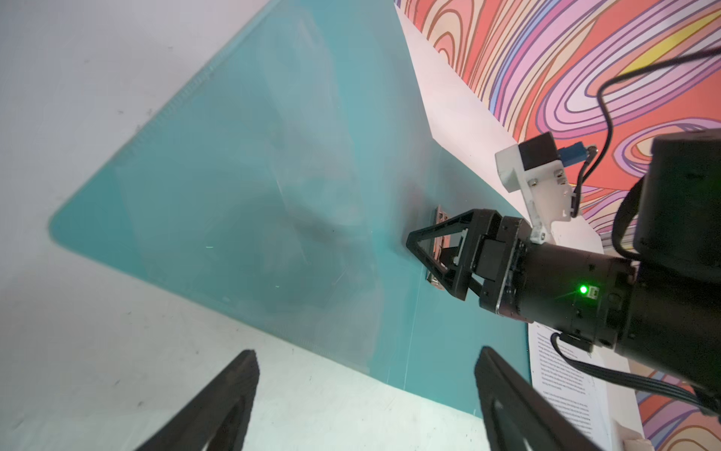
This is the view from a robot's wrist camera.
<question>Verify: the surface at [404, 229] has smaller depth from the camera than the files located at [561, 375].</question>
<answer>Yep.</answer>
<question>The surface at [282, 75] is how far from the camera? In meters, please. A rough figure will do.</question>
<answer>The z-distance from the camera to the surface at [282, 75] is 0.26 m.</answer>
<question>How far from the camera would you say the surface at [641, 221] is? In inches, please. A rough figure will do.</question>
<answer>Looking through the camera, the surface at [641, 221] is about 6 in away.</answer>
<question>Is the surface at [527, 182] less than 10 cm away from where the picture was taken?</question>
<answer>Nope.</answer>
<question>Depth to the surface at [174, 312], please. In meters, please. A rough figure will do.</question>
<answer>The camera is separated from the surface at [174, 312] by 0.16 m.</answer>
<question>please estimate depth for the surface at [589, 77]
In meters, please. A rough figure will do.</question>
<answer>The camera sees the surface at [589, 77] at a depth of 0.48 m.</answer>
